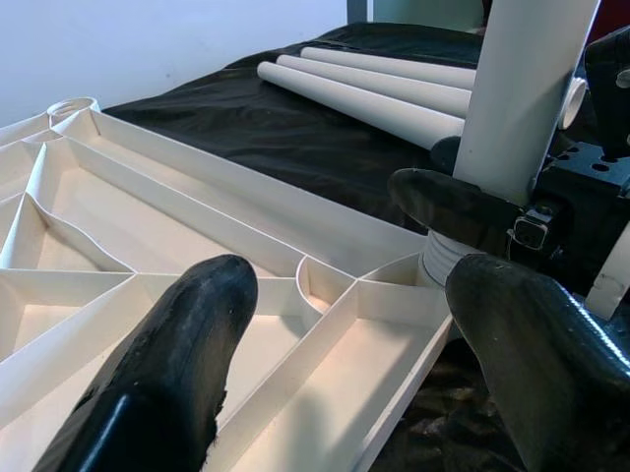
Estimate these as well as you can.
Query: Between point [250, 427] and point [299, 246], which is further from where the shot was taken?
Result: point [299, 246]
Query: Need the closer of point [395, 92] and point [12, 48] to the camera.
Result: point [395, 92]
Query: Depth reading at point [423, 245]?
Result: 22.7 centimeters
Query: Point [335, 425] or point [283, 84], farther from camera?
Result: point [283, 84]
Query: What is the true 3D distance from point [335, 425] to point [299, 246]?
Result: 12.3 centimeters
